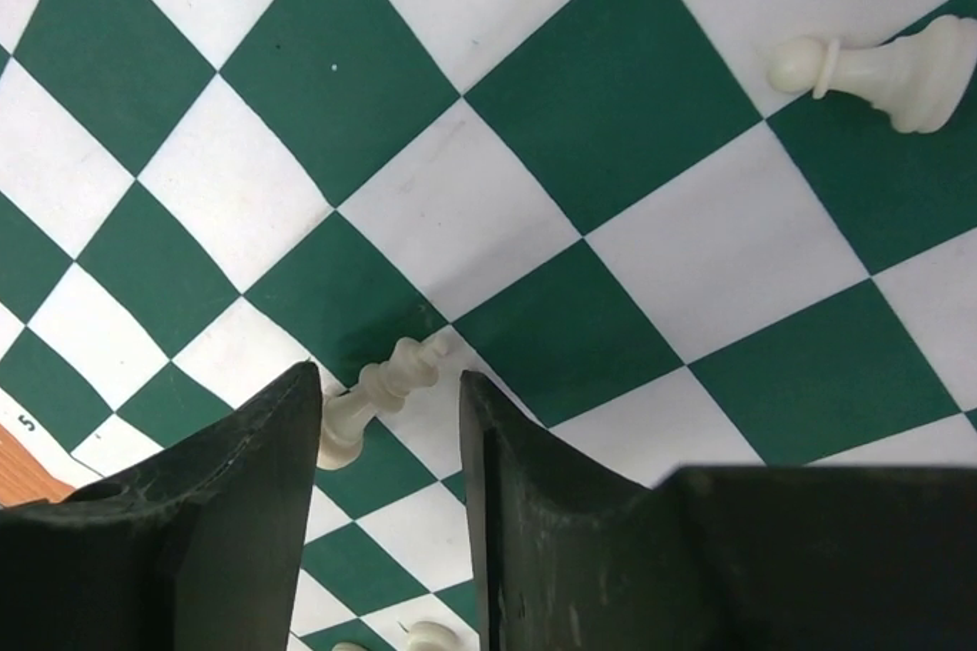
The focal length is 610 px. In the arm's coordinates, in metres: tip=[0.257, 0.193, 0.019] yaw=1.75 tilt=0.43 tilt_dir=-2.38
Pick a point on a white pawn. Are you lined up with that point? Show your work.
White pawn: pixel (910, 73)
Where the gripper would land: (387, 378)
Gap right in the picture ≈ 0.082 m
Gap up in the picture ≈ 0.075 m
Picture right, in the arm's axes = (cos(yaw), sin(yaw)) = (cos(1.75), sin(1.75)) = (-0.178, 0.984)
Picture up, in the arm's axes = (-sin(yaw), cos(yaw)) = (-0.984, -0.178)
Move = gap right * picture right + gap up * picture up = 0.082 * (-0.178, 0.984) + 0.075 * (-0.984, -0.178) = (-0.088, 0.067) m
New position = tip + move = (0.257, 0.193) + (-0.088, 0.067) = (0.169, 0.260) m
Distance to move = sqrt((-0.088)^2 + 0.067^2) = 0.111 m
Lined up (within 0.02 m)? 0.111 >= 0.02, so no
